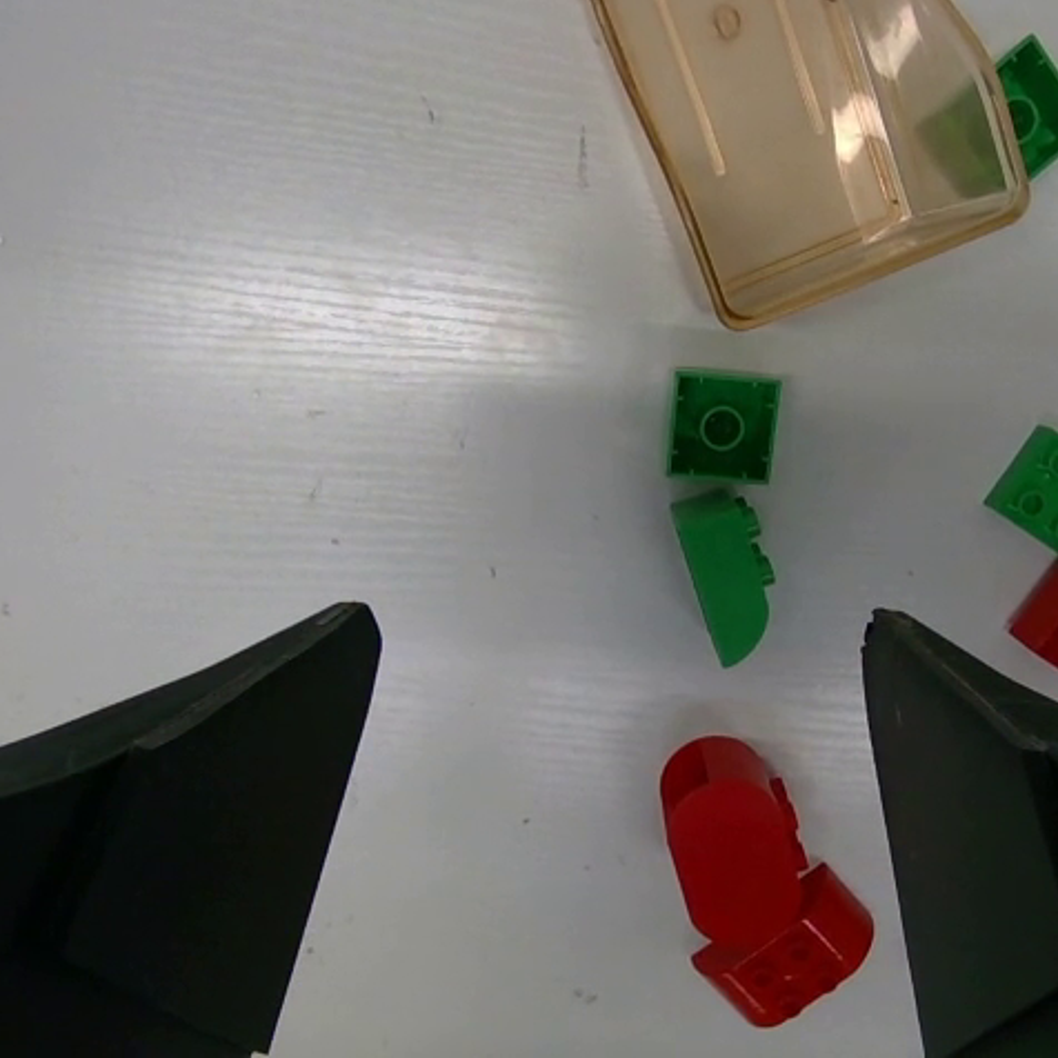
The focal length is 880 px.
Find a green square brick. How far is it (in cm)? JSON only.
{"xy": [721, 412], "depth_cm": 25.8}
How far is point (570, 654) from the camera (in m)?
0.295
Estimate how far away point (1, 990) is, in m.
0.071
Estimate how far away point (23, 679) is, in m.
0.287
